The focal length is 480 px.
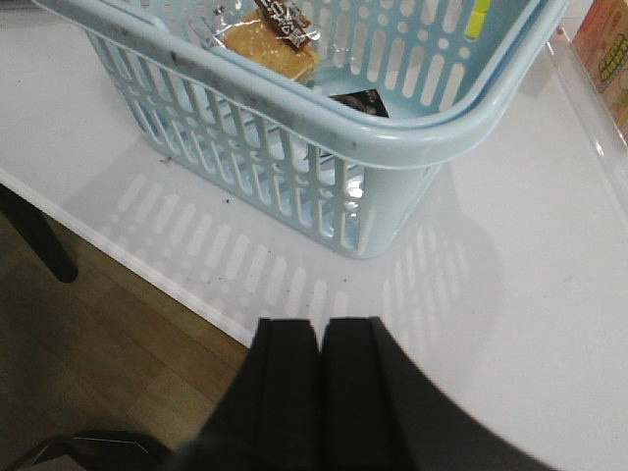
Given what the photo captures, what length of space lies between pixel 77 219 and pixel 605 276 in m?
0.44

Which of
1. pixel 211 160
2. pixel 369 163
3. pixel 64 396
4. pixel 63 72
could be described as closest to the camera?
pixel 369 163

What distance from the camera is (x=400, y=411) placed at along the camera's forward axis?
76 millimetres

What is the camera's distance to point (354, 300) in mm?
376

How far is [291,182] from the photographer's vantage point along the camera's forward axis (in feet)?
1.09

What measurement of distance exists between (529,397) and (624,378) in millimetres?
73

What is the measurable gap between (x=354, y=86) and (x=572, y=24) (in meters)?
0.27

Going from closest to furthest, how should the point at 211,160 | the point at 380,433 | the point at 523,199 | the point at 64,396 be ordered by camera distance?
the point at 380,433, the point at 211,160, the point at 523,199, the point at 64,396

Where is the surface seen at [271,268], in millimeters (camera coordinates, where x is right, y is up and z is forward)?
(-32, -36, 390)

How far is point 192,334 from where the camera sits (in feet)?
3.79

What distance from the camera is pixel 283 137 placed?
0.29 m

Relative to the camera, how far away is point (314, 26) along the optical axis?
1.515ft

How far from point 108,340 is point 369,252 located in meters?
0.96

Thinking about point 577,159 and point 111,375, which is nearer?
point 577,159

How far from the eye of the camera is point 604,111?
47.9cm

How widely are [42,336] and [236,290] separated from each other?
0.98 meters

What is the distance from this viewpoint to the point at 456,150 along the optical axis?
9.04 inches

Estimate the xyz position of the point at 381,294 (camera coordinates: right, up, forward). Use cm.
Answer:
(5.5, -5.6, 37.9)

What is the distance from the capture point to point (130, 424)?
1044mm

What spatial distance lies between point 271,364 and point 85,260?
129.0 centimetres

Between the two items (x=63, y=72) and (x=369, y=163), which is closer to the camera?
(x=369, y=163)

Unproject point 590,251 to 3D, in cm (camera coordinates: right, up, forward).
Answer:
(23.1, -2.3, 40.3)

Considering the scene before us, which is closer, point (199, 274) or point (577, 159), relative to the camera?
point (199, 274)
